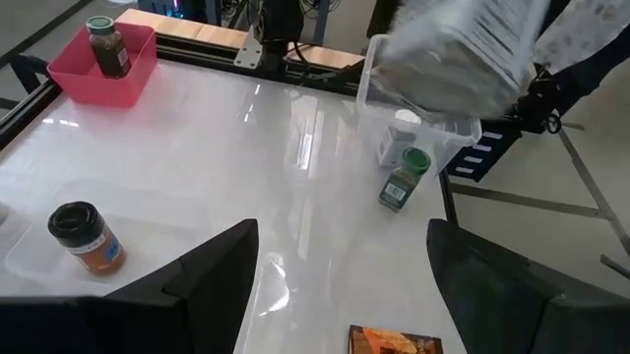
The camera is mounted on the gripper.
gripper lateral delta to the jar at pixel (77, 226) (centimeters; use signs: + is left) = 25.8
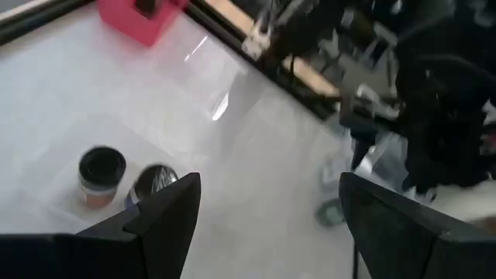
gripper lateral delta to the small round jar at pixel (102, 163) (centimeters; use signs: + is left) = 16.6
